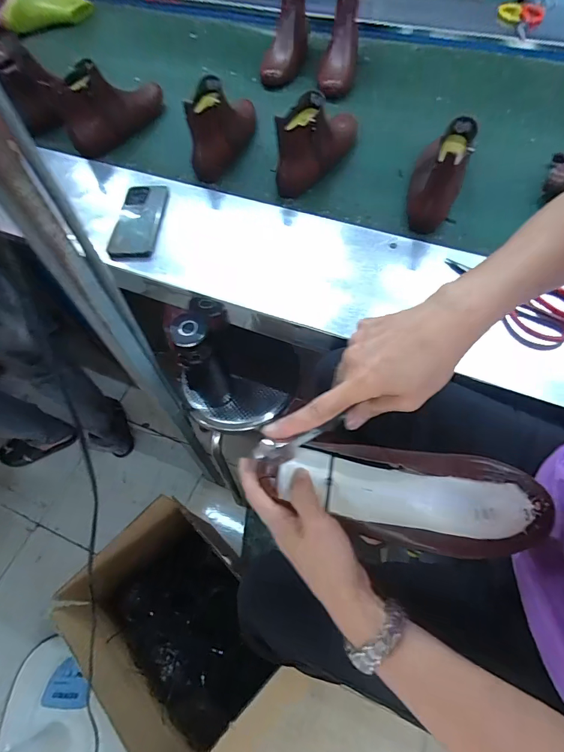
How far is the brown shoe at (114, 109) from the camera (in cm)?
83.1
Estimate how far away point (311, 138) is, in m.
0.718
